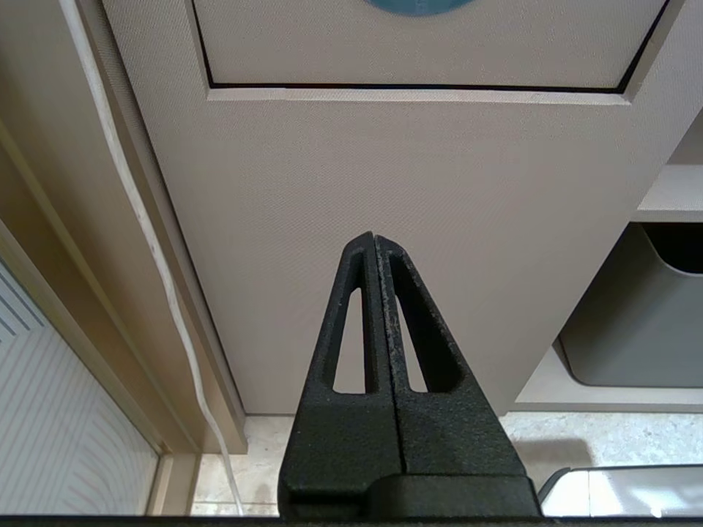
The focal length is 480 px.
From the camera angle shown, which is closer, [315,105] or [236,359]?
[315,105]

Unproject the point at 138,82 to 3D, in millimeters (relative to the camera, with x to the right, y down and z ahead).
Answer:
(-145, -123, 317)

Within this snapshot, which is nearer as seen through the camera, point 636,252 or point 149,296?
point 149,296

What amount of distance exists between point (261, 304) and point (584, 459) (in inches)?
22.33

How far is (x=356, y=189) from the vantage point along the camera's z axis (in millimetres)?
399

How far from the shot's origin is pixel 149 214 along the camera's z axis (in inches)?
14.34

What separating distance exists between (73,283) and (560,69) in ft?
1.34

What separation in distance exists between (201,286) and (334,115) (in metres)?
0.25

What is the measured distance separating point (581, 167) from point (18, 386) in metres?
0.47

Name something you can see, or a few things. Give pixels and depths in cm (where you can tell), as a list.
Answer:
- built-in trash bin (421,44): 32.0 cm
- blue sticker (417,6)
- white cable (132,191)

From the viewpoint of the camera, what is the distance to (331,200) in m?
0.41

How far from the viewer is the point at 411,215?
1.380 ft

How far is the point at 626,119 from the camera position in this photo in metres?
0.34

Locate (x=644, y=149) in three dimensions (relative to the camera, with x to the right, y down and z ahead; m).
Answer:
(0.218, -0.085, 0.363)

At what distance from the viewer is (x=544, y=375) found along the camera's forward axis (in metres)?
0.74

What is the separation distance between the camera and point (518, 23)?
30.9cm

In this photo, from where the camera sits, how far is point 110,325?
0.46 meters

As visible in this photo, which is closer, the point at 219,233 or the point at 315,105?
the point at 315,105
